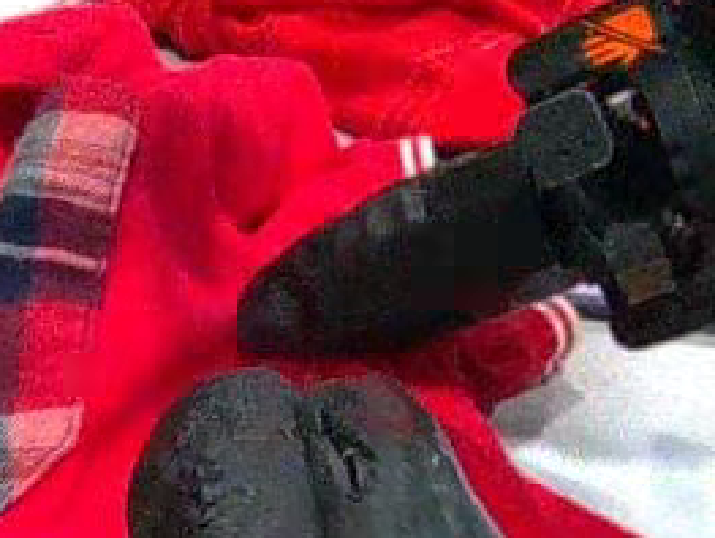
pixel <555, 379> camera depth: 28.5cm.
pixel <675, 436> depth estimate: 26.7cm.
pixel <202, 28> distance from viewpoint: 50.9cm.
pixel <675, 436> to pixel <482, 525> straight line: 20.5cm.
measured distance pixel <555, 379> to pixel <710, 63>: 10.4cm.
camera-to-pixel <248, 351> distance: 24.4cm.
